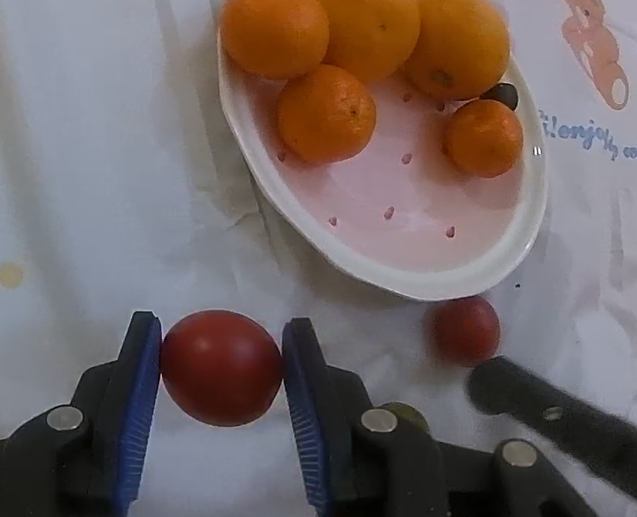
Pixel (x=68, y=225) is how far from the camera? Roughly 155 millimetres.
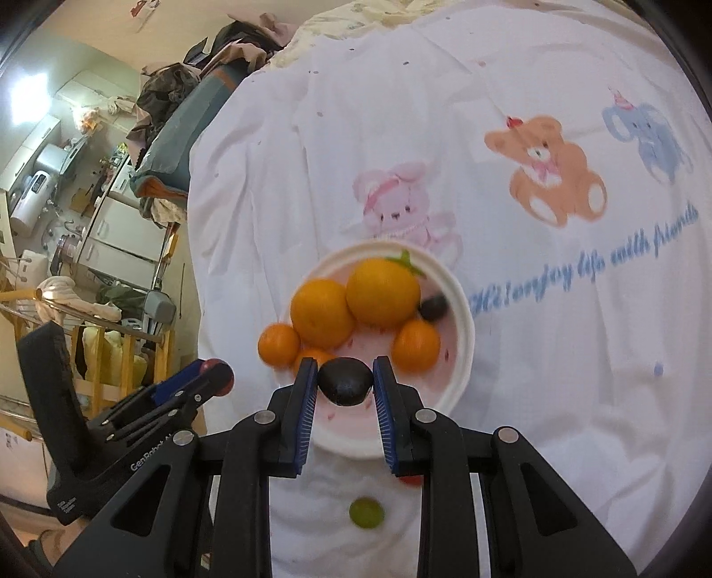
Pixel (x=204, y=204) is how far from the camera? Roughly 418 millimetres.
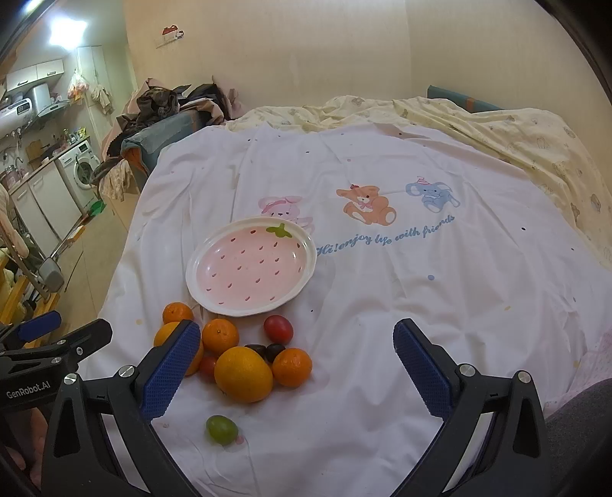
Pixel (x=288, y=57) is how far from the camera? Roughly 1189 millimetres.
